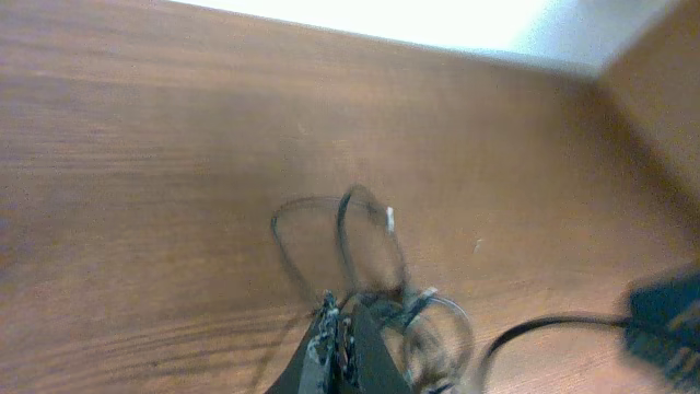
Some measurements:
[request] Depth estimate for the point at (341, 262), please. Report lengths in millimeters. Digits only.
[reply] 318
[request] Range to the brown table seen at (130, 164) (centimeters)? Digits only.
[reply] 30.2
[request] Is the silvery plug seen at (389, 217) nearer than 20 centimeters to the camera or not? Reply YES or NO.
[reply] NO
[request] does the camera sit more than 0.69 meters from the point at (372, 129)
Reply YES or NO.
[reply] NO
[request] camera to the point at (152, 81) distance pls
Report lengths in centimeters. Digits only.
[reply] 35.8
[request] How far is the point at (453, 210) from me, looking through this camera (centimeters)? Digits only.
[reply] 39.9
